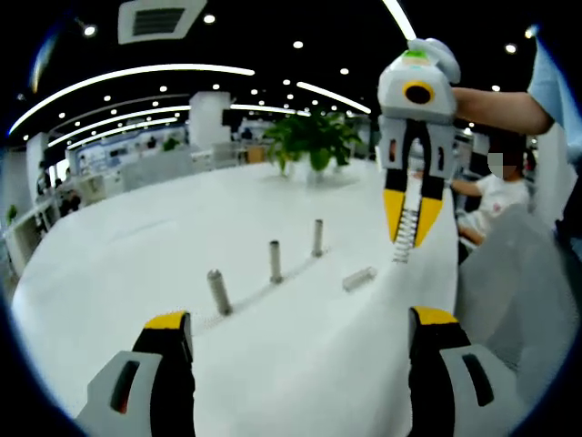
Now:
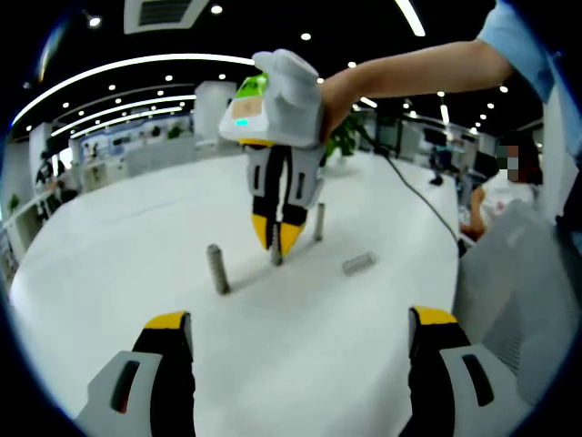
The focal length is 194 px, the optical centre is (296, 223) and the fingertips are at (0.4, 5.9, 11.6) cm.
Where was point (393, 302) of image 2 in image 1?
[392, 316]
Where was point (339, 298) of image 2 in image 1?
[338, 314]
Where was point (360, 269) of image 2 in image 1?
[359, 285]
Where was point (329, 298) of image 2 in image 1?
[328, 314]
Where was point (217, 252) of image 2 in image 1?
[218, 276]
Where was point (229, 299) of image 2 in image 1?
[230, 320]
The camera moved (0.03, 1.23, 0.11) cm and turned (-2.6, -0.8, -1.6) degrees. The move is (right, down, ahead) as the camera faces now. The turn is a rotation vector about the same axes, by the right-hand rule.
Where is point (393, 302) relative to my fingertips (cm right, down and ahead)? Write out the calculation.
In image 1: (392, 316)
Lens distortion: too large to triangulate
Estimated depth ≈ 18.5 cm
Right of the camera ≈ 10.8 cm
Down from the camera ≈ 8.9 cm
From the fingertips = (right, down, depth) − fingertips = (10.8, 8.9, 18.5) − (0.4, 5.9, 11.6) = (10.4, 3.0, 6.9) cm
Between the fingers? no
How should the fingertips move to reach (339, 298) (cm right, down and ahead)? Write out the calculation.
In image 1: (338, 314)
Lens distortion: small
Without the rotation = (338, 314) rotated by (2.6, 0.8, 1.6) degrees = (338, 305)
Parallax in y = 305 − 298 = 7 px, too small to triangulate
Estimated depth ≈ 19.5 cm
Right of the camera ≈ 4.6 cm
Down from the camera ≈ 8.1 cm
From the fingertips = (right, down, depth) − fingertips = (4.6, 8.1, 19.5) − (0.4, 5.9, 11.6) = (4.2, 2.2, 7.9) cm
Between the fingers? no
